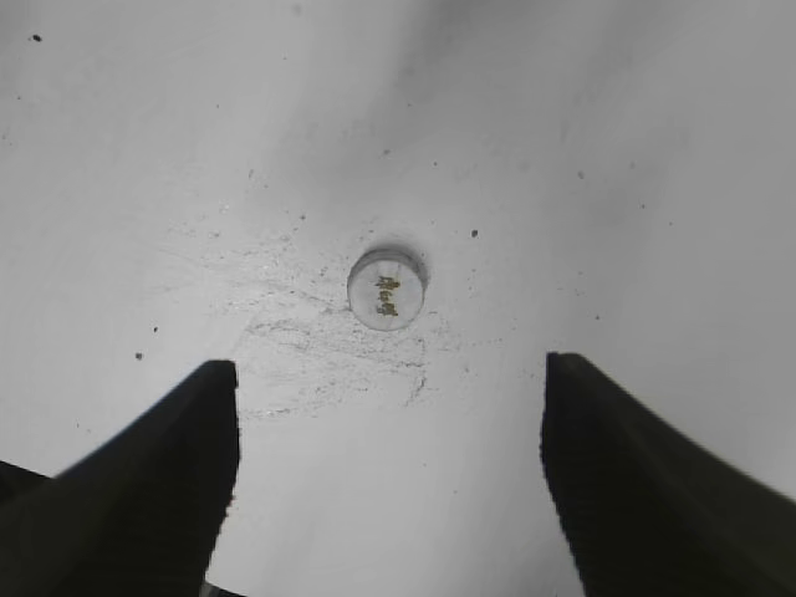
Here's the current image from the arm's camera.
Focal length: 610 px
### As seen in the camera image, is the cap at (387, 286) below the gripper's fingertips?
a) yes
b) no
b

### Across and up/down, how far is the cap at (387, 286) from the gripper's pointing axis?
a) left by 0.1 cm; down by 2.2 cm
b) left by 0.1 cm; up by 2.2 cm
a

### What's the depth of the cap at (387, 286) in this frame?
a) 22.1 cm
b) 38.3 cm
a

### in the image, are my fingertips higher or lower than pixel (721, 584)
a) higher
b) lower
a

